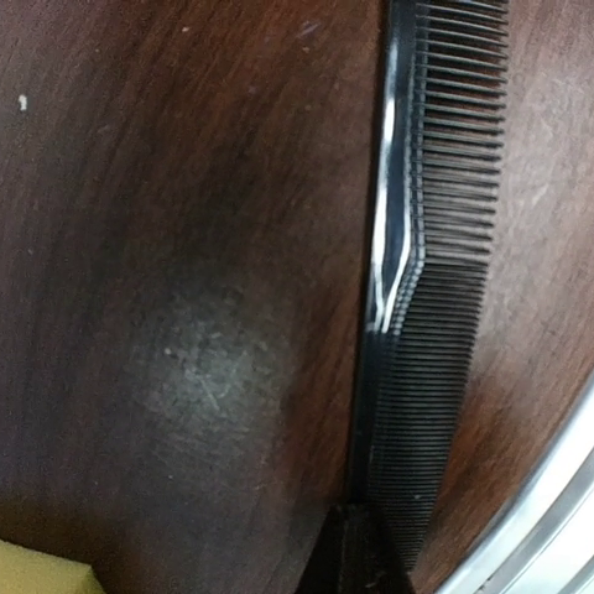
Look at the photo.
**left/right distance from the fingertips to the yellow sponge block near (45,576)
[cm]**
Left by 10.8 cm.

